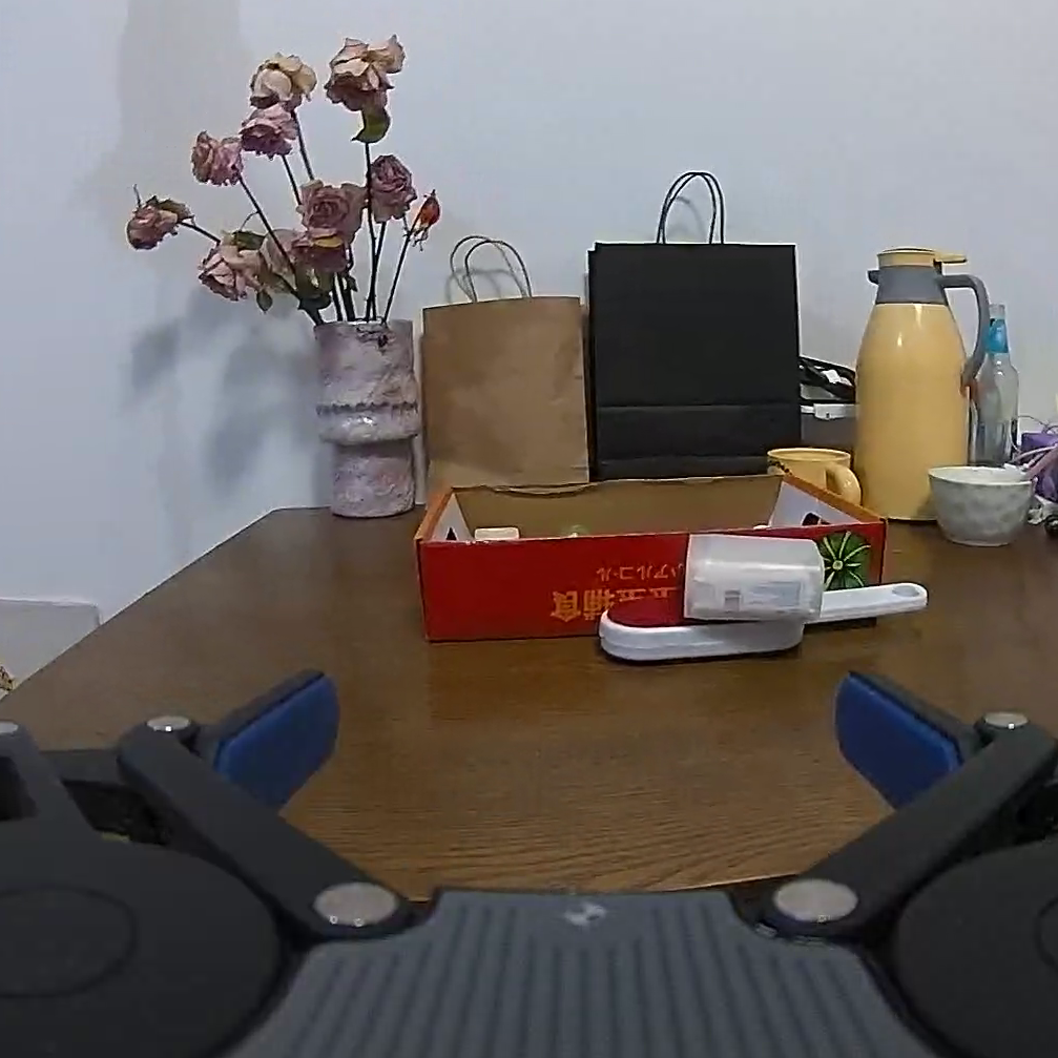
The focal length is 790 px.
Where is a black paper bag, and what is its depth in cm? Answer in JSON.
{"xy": [695, 353], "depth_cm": 93.3}
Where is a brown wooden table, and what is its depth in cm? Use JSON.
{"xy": [489, 780], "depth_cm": 34.6}
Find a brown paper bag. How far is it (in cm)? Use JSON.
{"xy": [505, 391], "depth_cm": 97.2}
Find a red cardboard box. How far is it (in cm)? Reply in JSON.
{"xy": [584, 598], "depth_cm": 52.2}
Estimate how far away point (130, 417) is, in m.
1.01
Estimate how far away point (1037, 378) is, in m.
1.07
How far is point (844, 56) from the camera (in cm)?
98.3
